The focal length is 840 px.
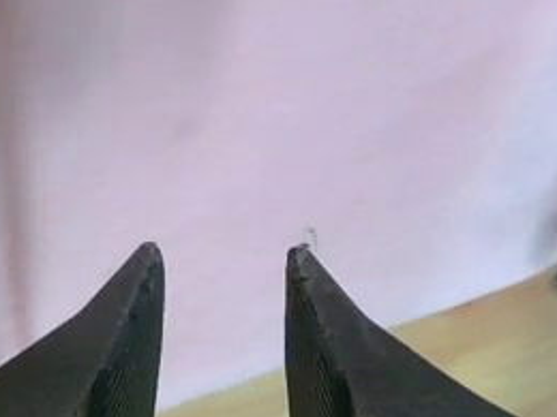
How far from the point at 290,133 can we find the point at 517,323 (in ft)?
0.714

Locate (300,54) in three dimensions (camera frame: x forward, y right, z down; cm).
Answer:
(24.6, 0.6, -4.6)

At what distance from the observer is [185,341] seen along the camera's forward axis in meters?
0.289

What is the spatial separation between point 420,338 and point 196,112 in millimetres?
191

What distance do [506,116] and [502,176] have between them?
0.031 m

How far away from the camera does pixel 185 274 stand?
270 millimetres

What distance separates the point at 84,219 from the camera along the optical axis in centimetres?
23.4

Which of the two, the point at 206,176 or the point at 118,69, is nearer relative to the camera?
the point at 118,69

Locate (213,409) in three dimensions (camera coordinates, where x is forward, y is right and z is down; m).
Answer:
(0.321, -0.025, 0.076)

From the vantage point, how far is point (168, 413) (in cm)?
30.7

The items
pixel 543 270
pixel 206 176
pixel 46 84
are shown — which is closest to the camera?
pixel 46 84

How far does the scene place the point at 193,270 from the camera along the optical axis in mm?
272

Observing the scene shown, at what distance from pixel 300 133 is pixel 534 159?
133 mm

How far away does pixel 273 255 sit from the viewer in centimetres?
29.1

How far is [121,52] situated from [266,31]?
0.045 metres

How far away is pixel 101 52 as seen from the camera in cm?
20.7

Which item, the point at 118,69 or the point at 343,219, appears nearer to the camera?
the point at 118,69

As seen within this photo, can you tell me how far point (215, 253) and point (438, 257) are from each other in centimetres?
11.7

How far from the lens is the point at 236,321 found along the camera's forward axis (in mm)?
300

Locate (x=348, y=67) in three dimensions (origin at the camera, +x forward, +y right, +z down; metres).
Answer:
(0.261, 0.021, -0.044)

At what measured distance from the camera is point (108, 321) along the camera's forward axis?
4.22 inches

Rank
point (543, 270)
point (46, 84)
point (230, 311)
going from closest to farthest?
1. point (46, 84)
2. point (230, 311)
3. point (543, 270)
